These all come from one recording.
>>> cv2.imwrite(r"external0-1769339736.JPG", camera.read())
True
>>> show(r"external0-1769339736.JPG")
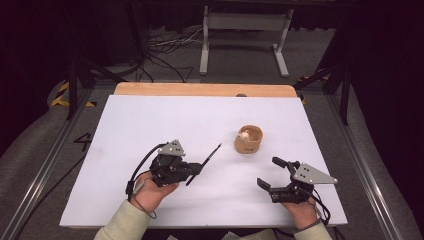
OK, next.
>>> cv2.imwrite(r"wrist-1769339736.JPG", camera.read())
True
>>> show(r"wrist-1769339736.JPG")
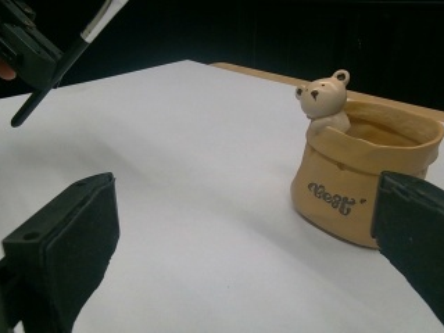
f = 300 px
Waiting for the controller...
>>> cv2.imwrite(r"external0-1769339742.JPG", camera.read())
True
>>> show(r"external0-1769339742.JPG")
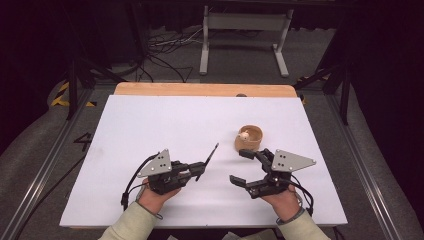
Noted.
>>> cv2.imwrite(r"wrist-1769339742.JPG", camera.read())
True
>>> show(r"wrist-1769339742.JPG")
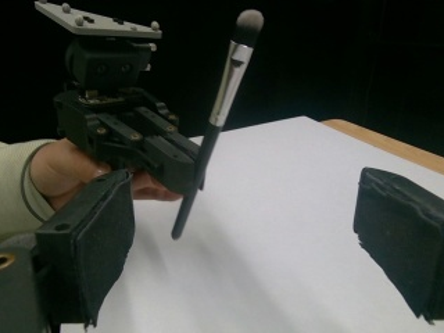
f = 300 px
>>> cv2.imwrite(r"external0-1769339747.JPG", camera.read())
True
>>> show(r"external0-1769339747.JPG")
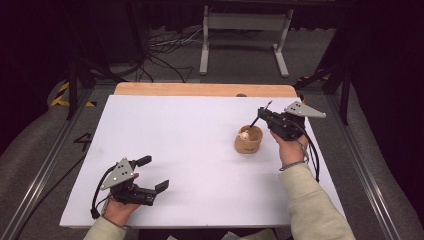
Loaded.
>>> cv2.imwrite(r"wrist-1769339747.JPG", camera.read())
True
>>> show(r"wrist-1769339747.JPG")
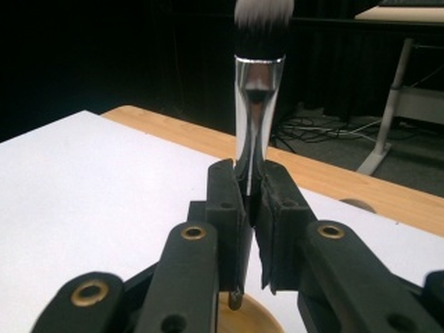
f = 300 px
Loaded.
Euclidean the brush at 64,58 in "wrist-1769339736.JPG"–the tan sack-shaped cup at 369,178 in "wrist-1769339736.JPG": 21 centimetres
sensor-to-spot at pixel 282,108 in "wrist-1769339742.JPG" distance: 128 centimetres
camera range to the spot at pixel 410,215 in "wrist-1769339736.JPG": 8 centimetres
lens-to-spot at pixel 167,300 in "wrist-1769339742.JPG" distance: 26 centimetres
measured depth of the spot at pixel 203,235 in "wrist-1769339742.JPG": 33 centimetres
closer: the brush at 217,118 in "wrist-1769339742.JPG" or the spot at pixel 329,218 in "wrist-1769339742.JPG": The brush at 217,118 in "wrist-1769339742.JPG"
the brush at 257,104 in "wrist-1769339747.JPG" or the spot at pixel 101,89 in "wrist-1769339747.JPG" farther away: The spot at pixel 101,89 in "wrist-1769339747.JPG"
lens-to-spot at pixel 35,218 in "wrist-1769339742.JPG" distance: 26 centimetres
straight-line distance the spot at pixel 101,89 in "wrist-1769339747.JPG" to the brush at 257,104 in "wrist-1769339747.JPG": 128 centimetres
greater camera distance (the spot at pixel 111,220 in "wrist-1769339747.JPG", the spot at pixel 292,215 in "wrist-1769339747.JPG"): The spot at pixel 111,220 in "wrist-1769339747.JPG"
